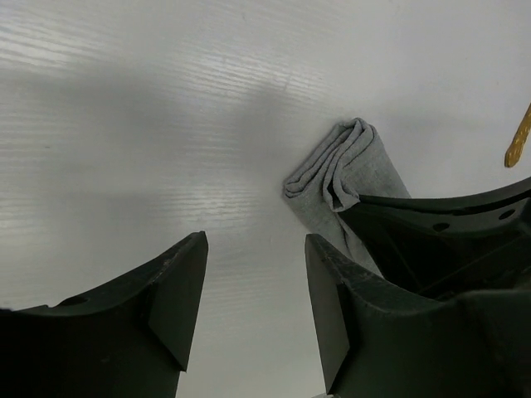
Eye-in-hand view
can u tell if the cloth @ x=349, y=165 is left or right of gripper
Right.

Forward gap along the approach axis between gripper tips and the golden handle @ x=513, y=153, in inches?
Roughly 7.9 in ahead of the tips.

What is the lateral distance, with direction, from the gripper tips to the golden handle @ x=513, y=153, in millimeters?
Should be 296 mm right.

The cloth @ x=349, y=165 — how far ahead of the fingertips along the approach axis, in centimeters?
That'd be 9.5 cm.

